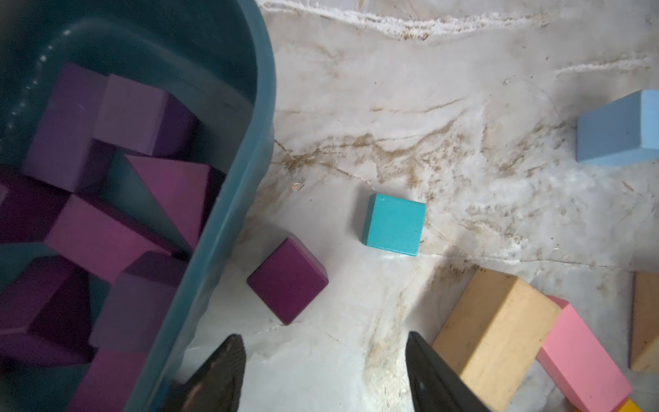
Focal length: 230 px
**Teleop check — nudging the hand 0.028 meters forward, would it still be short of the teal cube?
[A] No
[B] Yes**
B

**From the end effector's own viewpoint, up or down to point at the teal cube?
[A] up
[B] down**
A

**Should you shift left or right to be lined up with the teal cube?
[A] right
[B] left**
A

